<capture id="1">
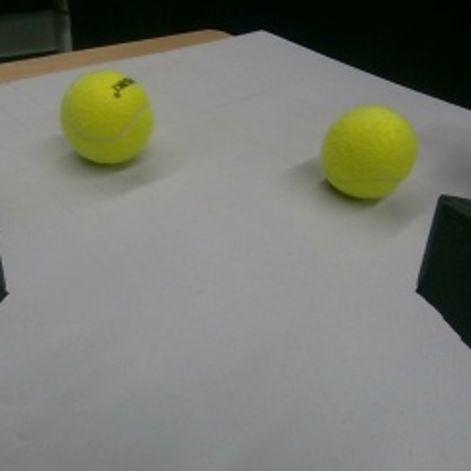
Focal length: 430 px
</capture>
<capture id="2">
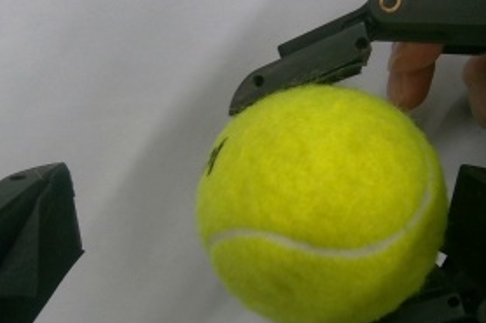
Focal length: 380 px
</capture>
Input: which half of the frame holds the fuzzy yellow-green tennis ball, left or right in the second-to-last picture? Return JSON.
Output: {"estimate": "left"}
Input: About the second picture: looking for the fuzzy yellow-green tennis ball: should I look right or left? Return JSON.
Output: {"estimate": "right"}
